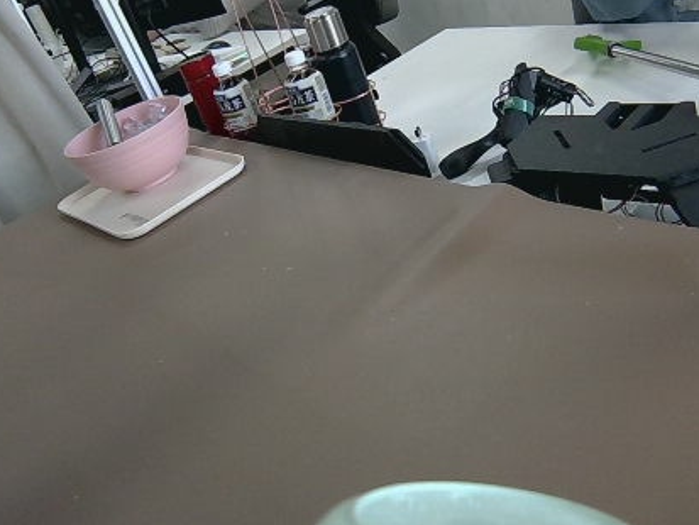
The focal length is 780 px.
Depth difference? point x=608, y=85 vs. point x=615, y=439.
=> Approximately 632 mm
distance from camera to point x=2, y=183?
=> Approximately 1845 mm
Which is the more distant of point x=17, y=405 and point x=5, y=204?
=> Point x=5, y=204
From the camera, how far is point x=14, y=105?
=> Approximately 1825 mm
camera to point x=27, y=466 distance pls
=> Approximately 719 mm
